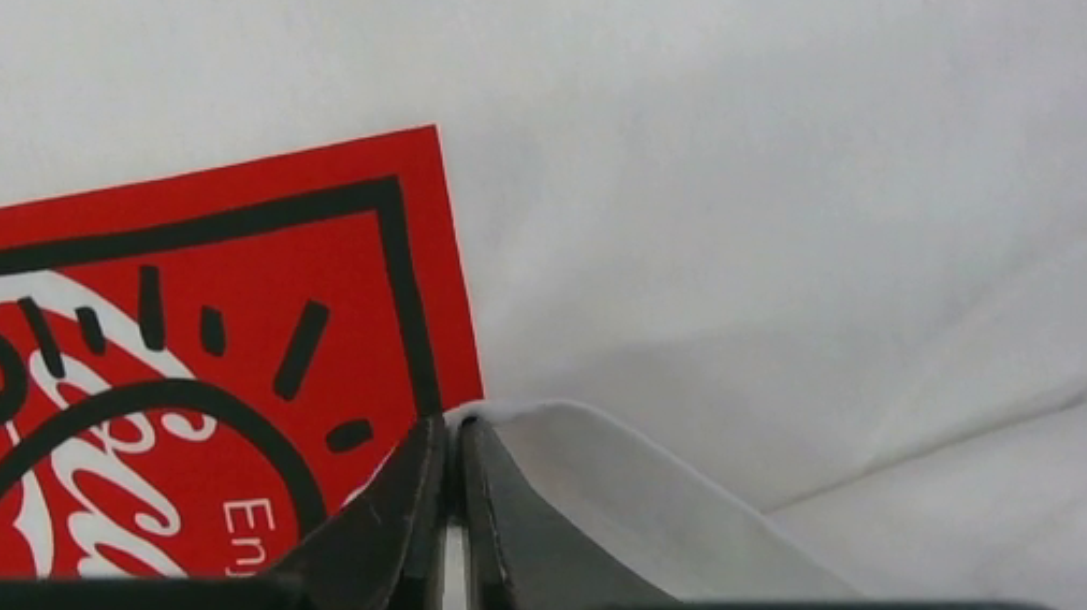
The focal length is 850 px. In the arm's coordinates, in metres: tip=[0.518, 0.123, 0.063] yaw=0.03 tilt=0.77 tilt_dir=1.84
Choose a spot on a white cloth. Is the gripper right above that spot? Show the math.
White cloth: pixel (774, 80)
Going straight down, the gripper lands at: (501, 391)
Gap right in the picture ≈ 0.056 m
Gap up in the picture ≈ 0.066 m
Picture right, in the arm's axes = (cos(yaw), sin(yaw)) = (cos(0.03), sin(0.03)) = (1.000, 0.030)
Picture up, in the arm's axes = (-sin(yaw), cos(yaw)) = (-0.030, 1.000)
Move = gap right * picture right + gap up * picture up = 0.056 * (1.000, 0.030) + 0.066 * (-0.030, 1.000) = (0.054, 0.068) m
Target = tip + move = (0.518, 0.123) + (0.054, 0.068) = (0.572, 0.191) m
Distance to move = sqrt(0.054^2 + 0.068^2) = 0.087 m
Lined up (within 0.02 m)? 0.087 >= 0.02, so no
